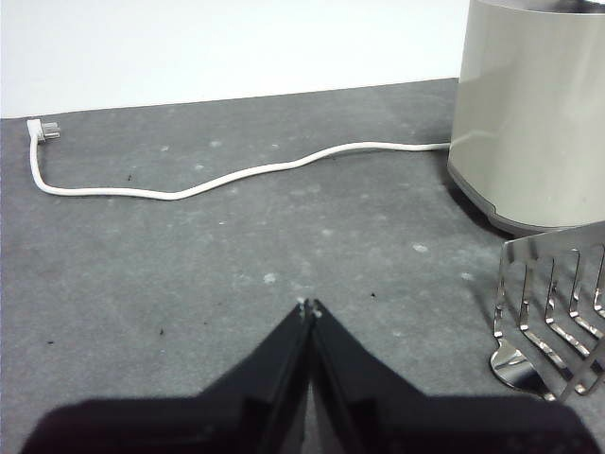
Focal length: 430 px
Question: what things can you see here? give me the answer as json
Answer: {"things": ["white power cord with a plug", "beige rounded appliance", "slotted metal utensil", "dark gripper fingers", "grey work surface"]}

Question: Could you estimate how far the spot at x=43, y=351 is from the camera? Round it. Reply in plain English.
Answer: The camera is 28 cm from the spot at x=43, y=351.

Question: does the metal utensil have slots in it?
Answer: yes, it has several long slots.

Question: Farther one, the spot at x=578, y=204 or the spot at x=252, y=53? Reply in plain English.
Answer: The spot at x=252, y=53 is further.

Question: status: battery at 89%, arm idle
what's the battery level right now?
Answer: 89%

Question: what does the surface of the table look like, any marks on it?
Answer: it's a mottled grey with scattered pale spots and a few small dark specks.

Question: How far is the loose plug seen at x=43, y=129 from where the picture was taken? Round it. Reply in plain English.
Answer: Estimated at 57 cm.

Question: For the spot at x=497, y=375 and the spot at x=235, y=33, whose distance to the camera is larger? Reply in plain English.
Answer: The spot at x=235, y=33 is further away.

